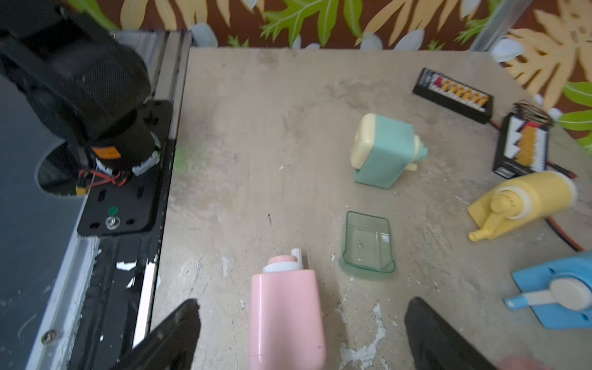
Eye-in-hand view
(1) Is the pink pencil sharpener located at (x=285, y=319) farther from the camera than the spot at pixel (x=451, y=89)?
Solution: No.
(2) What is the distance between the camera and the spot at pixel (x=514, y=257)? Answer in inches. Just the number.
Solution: 11.4
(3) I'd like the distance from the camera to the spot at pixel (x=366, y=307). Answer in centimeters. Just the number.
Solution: 24.7
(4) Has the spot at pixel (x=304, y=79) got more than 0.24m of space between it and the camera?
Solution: Yes.
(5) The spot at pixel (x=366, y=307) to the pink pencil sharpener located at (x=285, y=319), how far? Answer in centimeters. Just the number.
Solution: 12.0
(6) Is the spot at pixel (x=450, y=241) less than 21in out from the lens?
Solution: Yes.
